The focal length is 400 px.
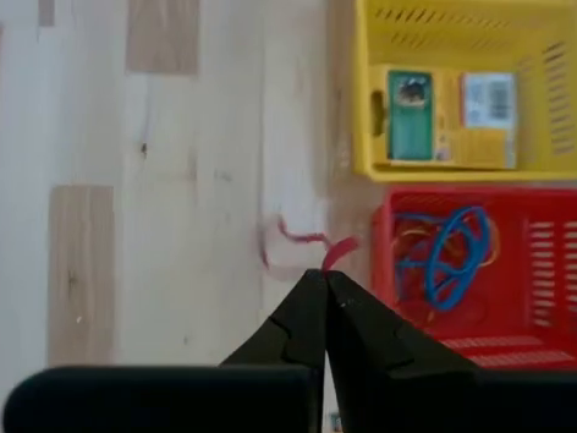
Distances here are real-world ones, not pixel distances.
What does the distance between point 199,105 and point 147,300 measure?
0.13 meters

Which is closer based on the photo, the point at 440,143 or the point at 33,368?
the point at 33,368

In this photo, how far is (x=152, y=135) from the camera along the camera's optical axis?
25.6cm

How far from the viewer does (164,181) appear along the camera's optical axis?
25.6 cm

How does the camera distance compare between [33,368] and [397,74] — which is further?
[397,74]

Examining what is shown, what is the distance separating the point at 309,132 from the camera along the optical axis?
10.81 inches

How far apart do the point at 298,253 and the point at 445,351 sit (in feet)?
0.68

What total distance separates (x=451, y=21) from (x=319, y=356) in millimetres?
265

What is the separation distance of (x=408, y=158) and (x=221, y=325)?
0.554ft

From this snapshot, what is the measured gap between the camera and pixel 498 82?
0.936 ft

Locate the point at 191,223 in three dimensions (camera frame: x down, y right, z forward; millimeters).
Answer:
(4, -63, 258)

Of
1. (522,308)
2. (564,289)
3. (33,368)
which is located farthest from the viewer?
(522,308)

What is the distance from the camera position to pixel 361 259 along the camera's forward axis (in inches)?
10.89

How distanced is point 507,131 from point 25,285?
33.7cm

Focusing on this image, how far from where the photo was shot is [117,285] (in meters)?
0.25

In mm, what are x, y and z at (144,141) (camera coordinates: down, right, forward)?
(-48, -93, 255)

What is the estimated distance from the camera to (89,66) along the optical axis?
0.25 metres

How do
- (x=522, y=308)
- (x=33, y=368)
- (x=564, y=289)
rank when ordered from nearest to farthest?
(x=33, y=368), (x=564, y=289), (x=522, y=308)

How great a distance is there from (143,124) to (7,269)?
0.12m

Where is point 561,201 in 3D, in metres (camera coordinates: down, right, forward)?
(-0.010, 0.176, 0.253)

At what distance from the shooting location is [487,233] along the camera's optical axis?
0.869 ft

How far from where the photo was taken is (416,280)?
272 mm
